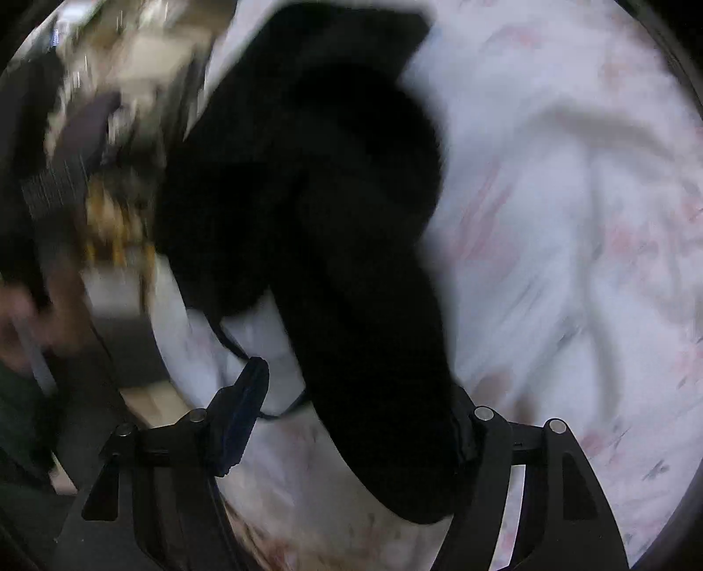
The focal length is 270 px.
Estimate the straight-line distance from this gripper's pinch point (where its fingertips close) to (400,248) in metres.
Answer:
0.06

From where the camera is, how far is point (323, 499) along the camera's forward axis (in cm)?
16.7

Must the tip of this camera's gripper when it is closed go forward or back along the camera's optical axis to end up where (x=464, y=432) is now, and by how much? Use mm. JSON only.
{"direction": "back", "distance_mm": 59}

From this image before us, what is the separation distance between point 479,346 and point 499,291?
0.095 ft

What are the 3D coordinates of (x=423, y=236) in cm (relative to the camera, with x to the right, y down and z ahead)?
(4.4, -2.9, 13.5)

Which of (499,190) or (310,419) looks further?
(310,419)

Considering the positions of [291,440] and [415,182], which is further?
[291,440]

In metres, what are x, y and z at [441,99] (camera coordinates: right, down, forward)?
(0.061, -0.116, 0.124)

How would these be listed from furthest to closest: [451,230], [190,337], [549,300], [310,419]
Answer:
[190,337] → [310,419] → [451,230] → [549,300]

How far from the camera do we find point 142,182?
289mm

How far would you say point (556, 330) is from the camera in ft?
0.32

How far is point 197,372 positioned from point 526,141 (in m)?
0.32

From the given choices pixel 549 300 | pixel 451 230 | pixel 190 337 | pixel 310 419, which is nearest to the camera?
pixel 549 300

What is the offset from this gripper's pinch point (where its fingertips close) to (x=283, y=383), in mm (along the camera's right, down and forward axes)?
(-41, 27, 47)

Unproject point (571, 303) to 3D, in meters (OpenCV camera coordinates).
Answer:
(0.109, 0.005, 0.093)

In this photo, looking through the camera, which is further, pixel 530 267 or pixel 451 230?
pixel 451 230

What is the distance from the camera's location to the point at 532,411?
0.329 feet

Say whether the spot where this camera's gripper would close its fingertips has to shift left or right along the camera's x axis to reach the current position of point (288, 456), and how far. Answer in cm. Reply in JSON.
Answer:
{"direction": "left", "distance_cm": 4.2}

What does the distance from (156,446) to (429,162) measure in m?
0.17

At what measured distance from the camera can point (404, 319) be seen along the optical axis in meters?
0.13

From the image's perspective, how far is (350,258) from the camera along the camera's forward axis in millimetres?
135

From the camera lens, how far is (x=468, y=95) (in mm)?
114

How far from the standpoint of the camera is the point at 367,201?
13.3 centimetres

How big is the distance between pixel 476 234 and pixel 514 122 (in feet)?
0.23

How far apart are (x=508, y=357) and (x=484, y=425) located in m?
0.06

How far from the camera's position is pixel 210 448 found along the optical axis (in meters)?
0.06

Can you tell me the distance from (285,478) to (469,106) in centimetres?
30.2
